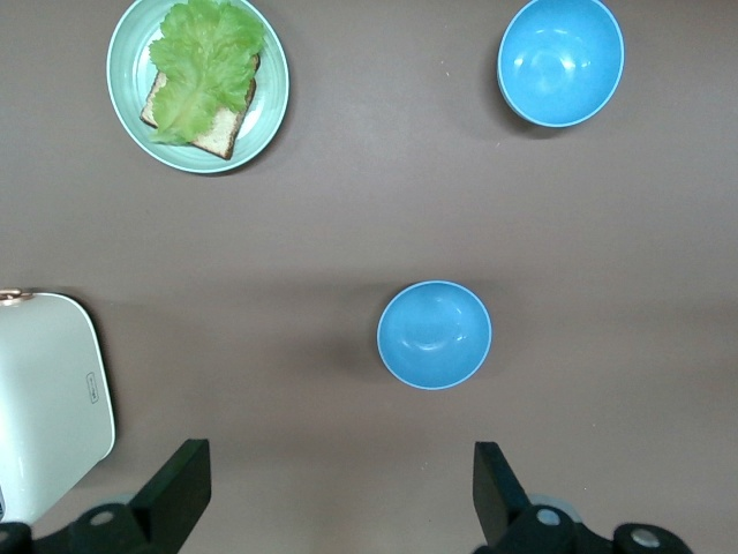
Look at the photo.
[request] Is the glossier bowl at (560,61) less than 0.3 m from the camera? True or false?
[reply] false
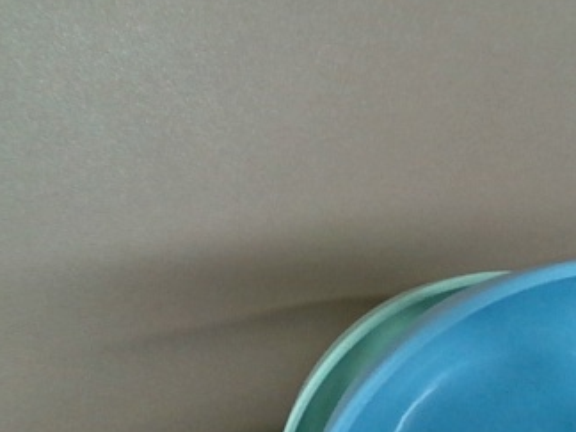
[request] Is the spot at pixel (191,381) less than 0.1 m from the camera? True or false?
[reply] false
